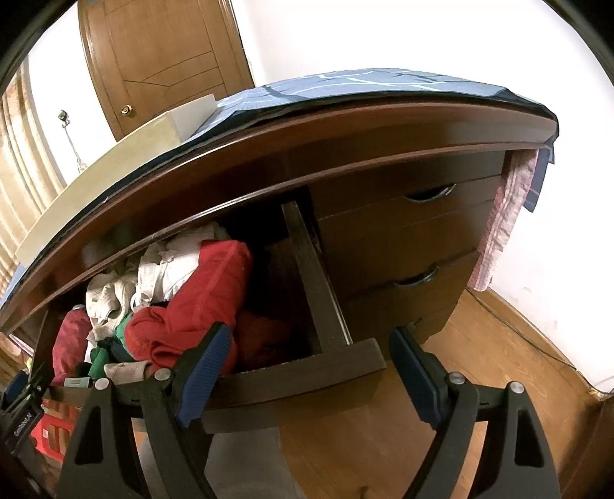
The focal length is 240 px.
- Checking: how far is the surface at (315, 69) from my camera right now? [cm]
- 76.7 cm
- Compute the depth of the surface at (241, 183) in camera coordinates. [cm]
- 16.1 cm
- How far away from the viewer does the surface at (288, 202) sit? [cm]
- 20.5 cm
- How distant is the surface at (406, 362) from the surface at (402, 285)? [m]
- 0.321 m
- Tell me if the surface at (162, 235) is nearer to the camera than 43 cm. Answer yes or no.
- yes
